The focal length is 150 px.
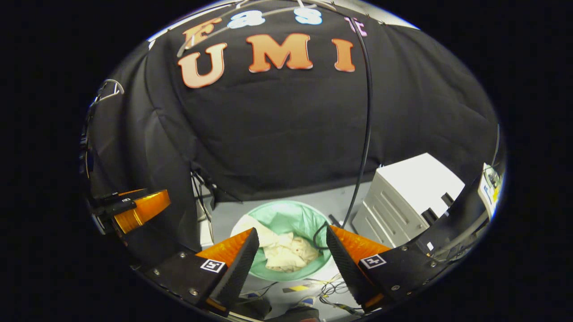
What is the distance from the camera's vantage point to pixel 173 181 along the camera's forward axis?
70.2 centimetres

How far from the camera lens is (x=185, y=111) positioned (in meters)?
0.686

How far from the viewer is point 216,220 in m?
1.018

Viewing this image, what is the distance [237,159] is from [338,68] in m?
1.032

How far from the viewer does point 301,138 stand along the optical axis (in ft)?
3.152

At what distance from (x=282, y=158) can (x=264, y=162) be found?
13.1 cm

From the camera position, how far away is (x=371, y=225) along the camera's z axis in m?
0.710

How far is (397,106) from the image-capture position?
0.898 metres

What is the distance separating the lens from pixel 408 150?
110.9 centimetres

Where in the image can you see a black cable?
(365, 147)

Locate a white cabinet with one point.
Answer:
(409, 192)

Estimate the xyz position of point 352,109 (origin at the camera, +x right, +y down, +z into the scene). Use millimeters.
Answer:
(467, -450, 883)

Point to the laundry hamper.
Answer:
(287, 217)

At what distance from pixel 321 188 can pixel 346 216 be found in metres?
0.369

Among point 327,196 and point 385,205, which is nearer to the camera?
point 385,205

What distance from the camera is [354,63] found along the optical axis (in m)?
0.699

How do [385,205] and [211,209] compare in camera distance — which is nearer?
[385,205]

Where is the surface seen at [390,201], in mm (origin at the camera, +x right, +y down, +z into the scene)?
(493, 205, 536)

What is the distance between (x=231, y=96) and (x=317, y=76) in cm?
55.6

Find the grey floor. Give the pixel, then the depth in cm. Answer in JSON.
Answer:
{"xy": [340, 197], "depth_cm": 113.0}

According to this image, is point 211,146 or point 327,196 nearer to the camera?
point 211,146

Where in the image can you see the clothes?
[284, 250]
